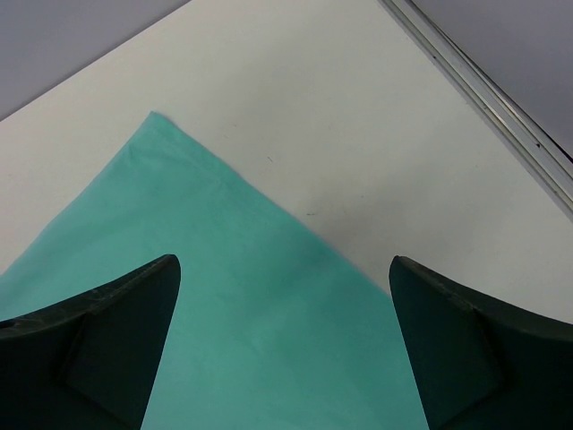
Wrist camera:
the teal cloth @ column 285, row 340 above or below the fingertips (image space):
below
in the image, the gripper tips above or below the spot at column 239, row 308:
above
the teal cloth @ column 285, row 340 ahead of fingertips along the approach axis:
0.9 in
